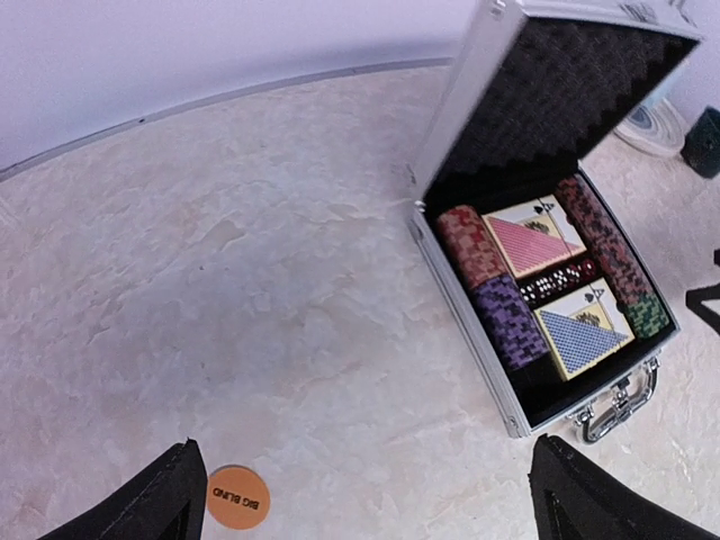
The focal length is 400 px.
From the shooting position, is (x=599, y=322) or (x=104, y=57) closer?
(x=599, y=322)

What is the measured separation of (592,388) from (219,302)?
1.024 feet

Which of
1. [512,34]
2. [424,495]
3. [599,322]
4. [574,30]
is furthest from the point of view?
[599,322]

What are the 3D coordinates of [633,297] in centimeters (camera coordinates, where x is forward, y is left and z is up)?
(30.1, -24.7, -2.4)

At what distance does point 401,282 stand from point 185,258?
0.19 meters

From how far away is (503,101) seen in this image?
0.788 ft

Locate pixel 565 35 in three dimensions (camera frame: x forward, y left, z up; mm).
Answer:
(180, -117, 135)

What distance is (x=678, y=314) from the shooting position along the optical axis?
0.34m

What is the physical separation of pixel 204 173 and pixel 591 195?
38.9cm

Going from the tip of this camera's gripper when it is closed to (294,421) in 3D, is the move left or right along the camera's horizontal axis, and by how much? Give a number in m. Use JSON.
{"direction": "left", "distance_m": 0.051}

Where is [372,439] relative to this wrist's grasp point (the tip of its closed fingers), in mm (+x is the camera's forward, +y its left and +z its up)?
(183, -7, -74)

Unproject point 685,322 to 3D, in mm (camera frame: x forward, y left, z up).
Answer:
(335, -359, -57)

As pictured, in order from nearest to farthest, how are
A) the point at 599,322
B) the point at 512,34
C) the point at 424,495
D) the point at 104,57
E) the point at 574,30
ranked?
1. the point at 512,34
2. the point at 574,30
3. the point at 424,495
4. the point at 599,322
5. the point at 104,57

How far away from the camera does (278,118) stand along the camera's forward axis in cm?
41.8

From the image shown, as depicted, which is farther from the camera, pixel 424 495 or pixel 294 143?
pixel 294 143

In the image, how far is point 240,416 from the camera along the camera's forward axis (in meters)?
0.28

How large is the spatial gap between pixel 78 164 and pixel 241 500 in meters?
0.41

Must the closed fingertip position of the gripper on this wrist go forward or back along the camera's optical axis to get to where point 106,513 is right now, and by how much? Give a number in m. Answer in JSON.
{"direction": "back", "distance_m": 0.038}

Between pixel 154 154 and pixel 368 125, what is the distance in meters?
0.24

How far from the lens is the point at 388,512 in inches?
9.92

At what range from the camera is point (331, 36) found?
0.43 meters

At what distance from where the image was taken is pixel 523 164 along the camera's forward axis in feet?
1.14

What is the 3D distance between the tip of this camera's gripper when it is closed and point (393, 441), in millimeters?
199

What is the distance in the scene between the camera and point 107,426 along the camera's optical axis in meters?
0.26

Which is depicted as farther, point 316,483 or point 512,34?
point 316,483

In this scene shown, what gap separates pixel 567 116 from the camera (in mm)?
289

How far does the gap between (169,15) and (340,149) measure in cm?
24.3
